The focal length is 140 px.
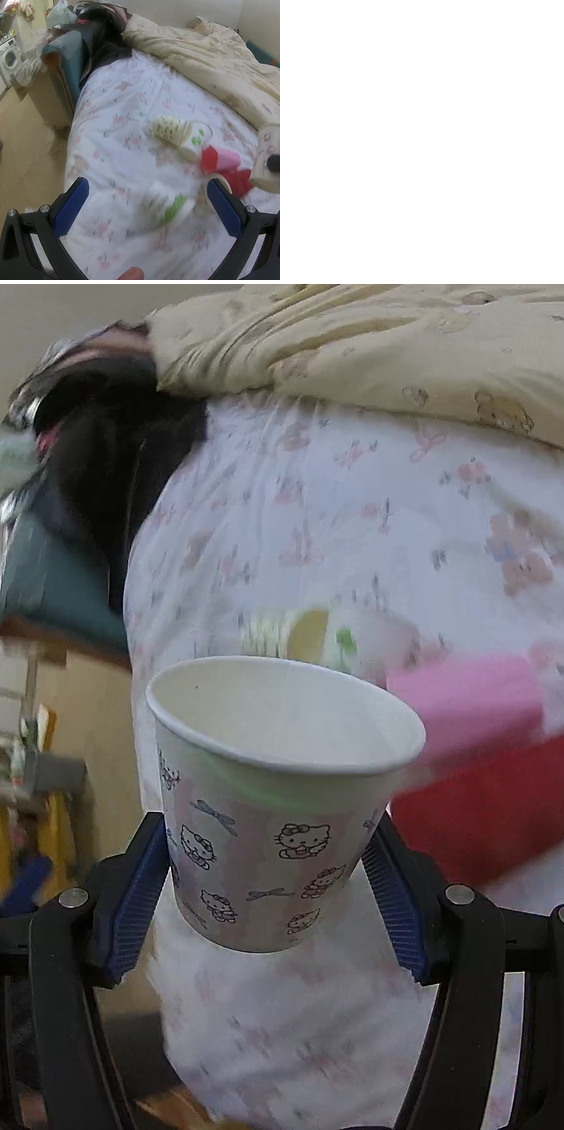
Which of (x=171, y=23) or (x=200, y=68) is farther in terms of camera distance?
(x=171, y=23)

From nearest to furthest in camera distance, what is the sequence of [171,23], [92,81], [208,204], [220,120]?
[208,204], [220,120], [92,81], [171,23]

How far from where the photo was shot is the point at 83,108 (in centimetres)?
38.7

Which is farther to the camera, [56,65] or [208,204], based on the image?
[56,65]

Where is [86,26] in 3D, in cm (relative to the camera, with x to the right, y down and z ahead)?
(-23.2, -47.1, 40.6)

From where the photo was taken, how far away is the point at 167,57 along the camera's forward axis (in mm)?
583

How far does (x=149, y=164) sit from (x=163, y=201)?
11.3 cm

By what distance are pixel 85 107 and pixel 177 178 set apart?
0.32 meters

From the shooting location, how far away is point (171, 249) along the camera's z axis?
206 mm

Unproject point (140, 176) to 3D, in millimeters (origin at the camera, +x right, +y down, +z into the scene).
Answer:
(0, 79, 301)

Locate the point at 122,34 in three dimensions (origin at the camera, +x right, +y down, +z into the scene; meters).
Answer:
(-0.133, -0.719, 0.754)

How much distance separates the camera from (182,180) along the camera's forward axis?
0.30m

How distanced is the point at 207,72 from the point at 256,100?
0.23 metres

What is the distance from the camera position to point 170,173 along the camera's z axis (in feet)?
1.00

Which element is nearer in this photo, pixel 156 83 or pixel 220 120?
pixel 220 120

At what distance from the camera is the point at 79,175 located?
10.86 inches

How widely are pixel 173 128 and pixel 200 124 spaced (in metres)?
0.07

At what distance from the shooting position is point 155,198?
223 mm

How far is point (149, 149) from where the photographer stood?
0.34 meters

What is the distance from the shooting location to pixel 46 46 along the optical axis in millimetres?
243

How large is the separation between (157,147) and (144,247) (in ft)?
0.77

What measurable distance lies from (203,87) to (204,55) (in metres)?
0.25

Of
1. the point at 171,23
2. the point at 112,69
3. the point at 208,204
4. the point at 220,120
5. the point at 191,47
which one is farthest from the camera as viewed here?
the point at 171,23
